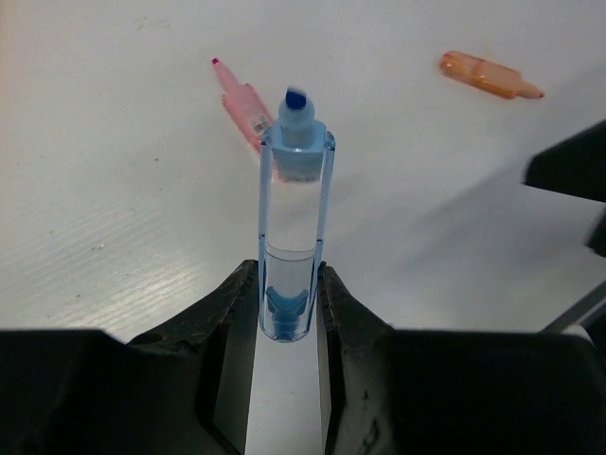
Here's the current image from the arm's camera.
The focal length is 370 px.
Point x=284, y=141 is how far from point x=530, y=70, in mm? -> Roughly 369 millimeters
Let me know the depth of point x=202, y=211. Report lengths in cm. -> Roughly 28 centimeters
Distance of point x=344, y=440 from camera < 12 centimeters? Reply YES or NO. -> YES
